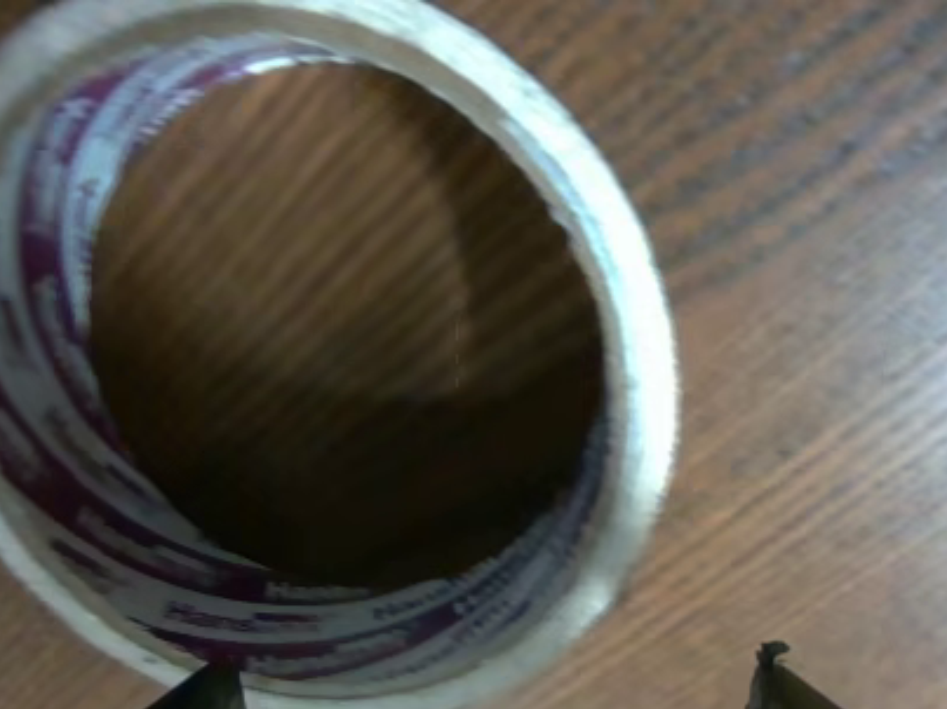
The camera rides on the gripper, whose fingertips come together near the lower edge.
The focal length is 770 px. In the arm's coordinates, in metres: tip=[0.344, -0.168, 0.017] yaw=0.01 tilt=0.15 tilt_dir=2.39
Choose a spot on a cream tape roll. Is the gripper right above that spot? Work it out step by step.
Cream tape roll: at (351, 656)
Going straight down, the gripper lands at: (498, 691)
Offset right in the picture ≈ -0.022 m
Offset up in the picture ≈ -0.001 m
Picture right, in the arm's axes = (cos(yaw), sin(yaw)) = (cos(0.01), sin(0.01)) = (1.000, 0.010)
Picture up, in the arm's axes = (-sin(yaw), cos(yaw)) = (-0.010, 1.000)
Move = offset right × picture right + offset up × picture up = -0.022 × (1.000, 0.010) + (-0.001) × (-0.010, 1.000) = (-0.022, -0.001) m
New position = tip + move = (0.344, -0.168) + (-0.022, -0.001) = (0.322, -0.169) m
Distance to move = √((-0.022)² + (-0.001)²) = 0.022 m
Lined up (within 0.02 m)? 0.022 ≥ 0.02, so no
